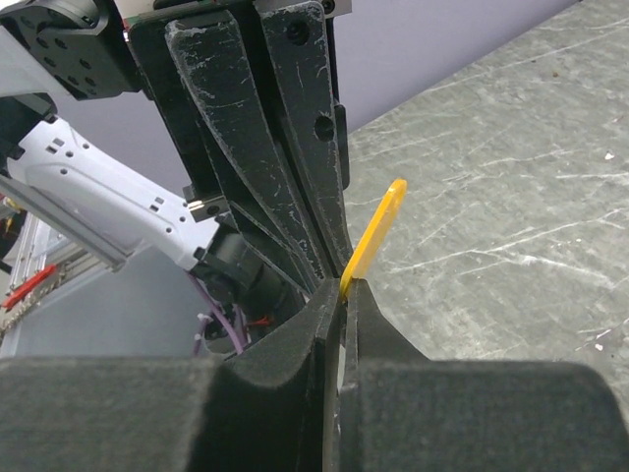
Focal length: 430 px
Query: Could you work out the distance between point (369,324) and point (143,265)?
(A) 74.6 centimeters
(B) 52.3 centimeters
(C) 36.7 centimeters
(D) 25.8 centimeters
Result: (A) 74.6 centimeters
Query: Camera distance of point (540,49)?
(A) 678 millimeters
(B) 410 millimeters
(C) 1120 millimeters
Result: (A) 678 millimeters
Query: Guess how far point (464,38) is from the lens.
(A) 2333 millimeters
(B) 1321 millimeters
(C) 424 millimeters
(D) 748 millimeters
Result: (D) 748 millimeters
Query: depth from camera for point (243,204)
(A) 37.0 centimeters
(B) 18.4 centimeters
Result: (B) 18.4 centimeters
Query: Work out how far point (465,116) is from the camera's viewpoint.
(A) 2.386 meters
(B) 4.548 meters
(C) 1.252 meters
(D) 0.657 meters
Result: (D) 0.657 meters
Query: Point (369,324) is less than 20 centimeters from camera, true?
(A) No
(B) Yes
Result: (B) Yes
